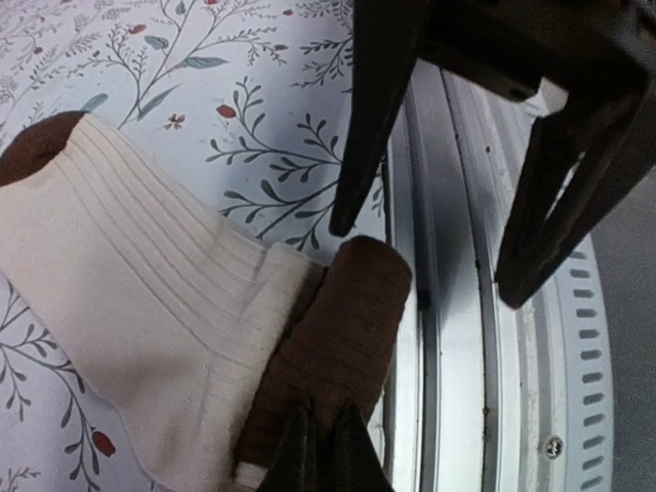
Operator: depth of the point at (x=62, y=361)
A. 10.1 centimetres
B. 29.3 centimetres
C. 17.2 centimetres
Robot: A
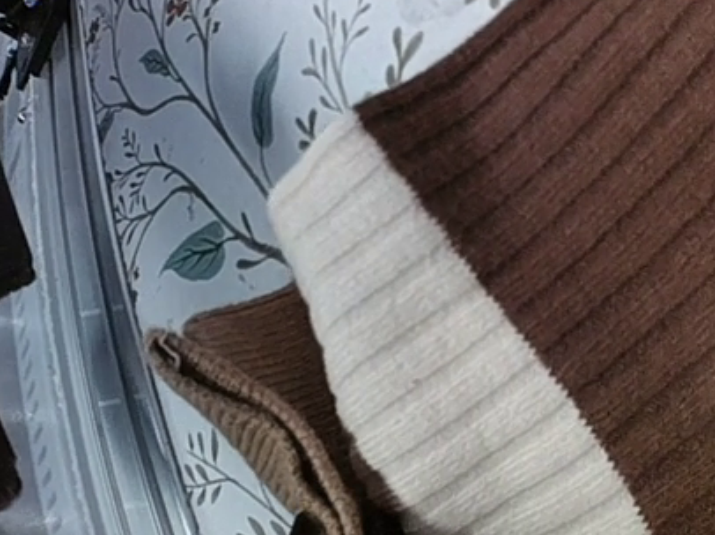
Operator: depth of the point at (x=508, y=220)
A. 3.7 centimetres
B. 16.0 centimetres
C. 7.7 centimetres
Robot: C
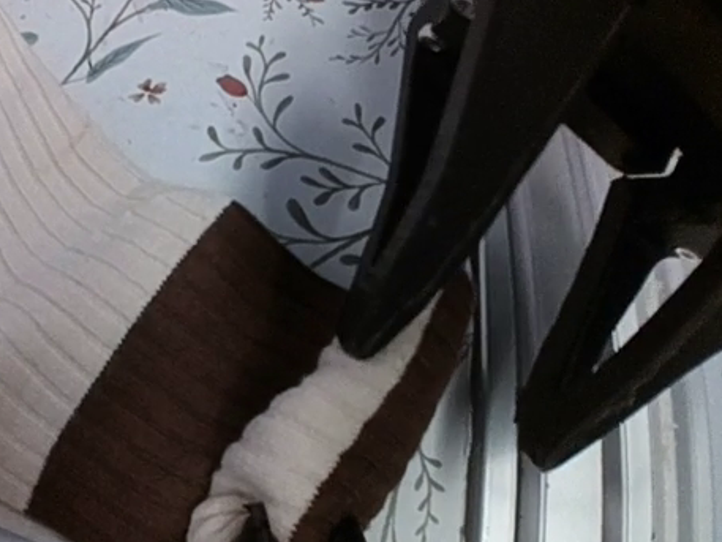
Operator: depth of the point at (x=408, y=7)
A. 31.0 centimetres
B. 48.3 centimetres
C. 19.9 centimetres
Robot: C
